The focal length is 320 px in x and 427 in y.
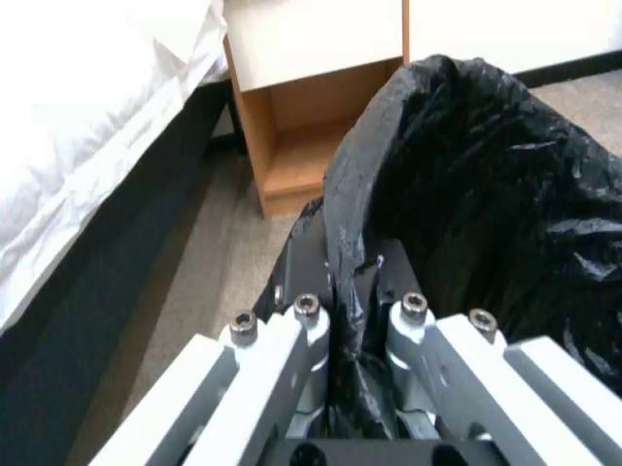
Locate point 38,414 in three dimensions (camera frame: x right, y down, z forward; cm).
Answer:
(-28.1, 14.4, 32.5)

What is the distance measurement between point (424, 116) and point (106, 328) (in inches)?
17.75

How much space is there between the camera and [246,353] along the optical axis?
8.6 centimetres

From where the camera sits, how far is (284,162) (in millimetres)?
940

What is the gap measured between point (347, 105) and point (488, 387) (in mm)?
1049

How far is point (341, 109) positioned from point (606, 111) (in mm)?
768

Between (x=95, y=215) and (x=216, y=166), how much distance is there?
0.768 metres

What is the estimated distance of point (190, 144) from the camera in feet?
2.290

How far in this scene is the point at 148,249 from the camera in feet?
1.735

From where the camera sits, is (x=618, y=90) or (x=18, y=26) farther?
(x=618, y=90)

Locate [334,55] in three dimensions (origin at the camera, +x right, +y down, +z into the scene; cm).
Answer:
(5.3, -28.3, 67.6)

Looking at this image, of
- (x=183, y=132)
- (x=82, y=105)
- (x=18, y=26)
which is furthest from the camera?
(x=183, y=132)

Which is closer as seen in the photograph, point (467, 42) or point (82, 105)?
point (82, 105)

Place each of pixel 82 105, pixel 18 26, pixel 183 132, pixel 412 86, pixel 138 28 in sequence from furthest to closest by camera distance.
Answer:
pixel 183 132, pixel 138 28, pixel 82 105, pixel 18 26, pixel 412 86

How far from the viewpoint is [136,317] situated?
738mm

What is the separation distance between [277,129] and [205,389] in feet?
3.431

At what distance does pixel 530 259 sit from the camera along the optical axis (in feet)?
0.657

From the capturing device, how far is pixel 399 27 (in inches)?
25.46

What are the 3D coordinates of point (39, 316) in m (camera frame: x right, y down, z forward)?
(-0.285, 0.068, 0.331)

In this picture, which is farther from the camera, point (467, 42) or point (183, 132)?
point (467, 42)

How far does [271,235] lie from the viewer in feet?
2.755

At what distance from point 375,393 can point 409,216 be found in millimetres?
106

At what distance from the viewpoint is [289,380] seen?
3.06 inches
